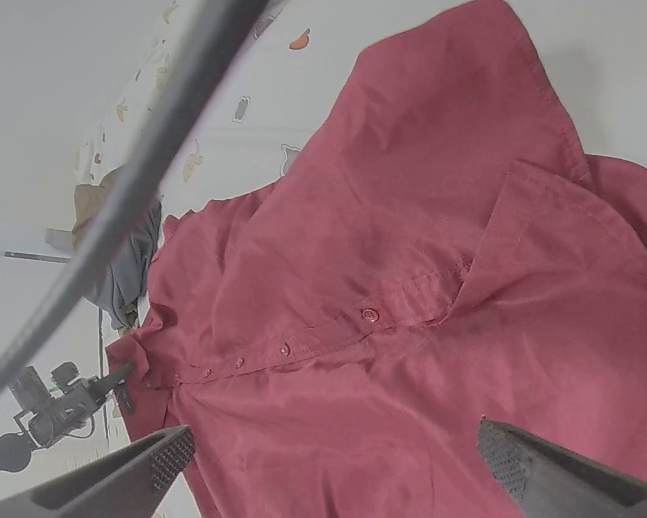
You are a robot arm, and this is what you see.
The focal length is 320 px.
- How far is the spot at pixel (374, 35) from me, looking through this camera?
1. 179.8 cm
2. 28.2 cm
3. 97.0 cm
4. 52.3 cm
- 2. 28.2 cm
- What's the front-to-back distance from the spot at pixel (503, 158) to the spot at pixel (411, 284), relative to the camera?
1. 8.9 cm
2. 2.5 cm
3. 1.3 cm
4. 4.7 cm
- 4. 4.7 cm
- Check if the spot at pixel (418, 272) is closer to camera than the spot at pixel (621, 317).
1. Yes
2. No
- 2. No
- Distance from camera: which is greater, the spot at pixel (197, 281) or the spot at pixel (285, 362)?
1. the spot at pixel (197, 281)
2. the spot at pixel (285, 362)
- 1. the spot at pixel (197, 281)
